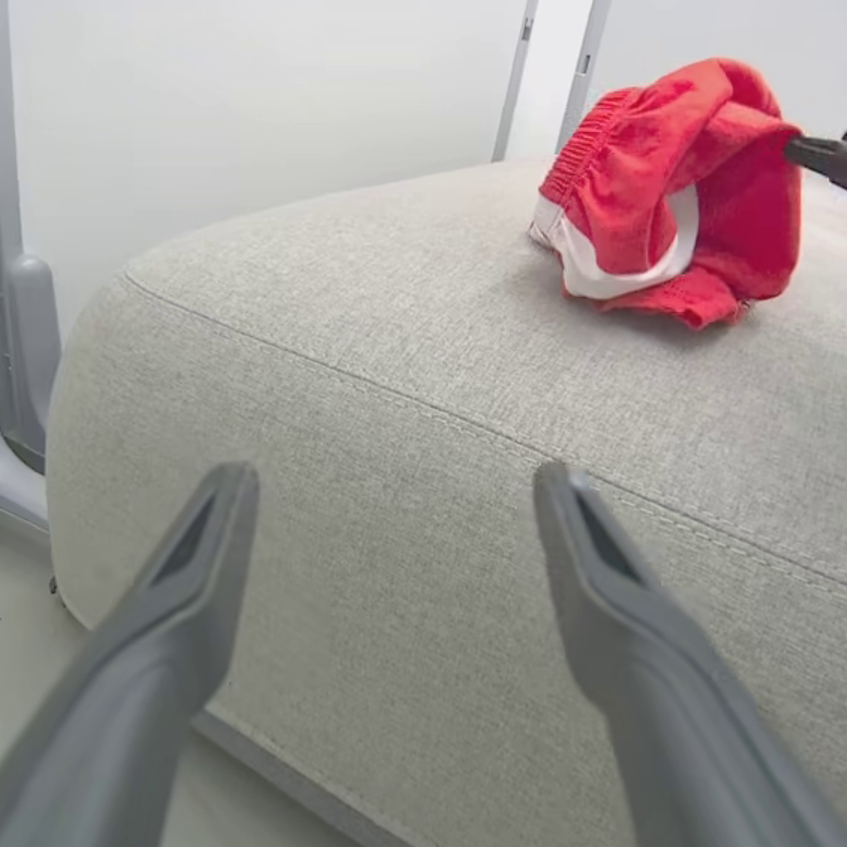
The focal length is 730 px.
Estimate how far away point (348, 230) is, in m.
0.426
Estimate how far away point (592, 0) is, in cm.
119.6
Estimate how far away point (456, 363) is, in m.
0.320
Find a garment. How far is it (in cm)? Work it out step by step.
Location: (670, 189)
Edge pixels: (649, 311), (700, 61)
Size in the image = sqrt((700 - 649)**2 + (311 - 61)**2) = 255 px
True size ~ 10.8 cm
Depth = focal length * true size / size in the image = 730 * 10.8 / 255 = 30.9 cm
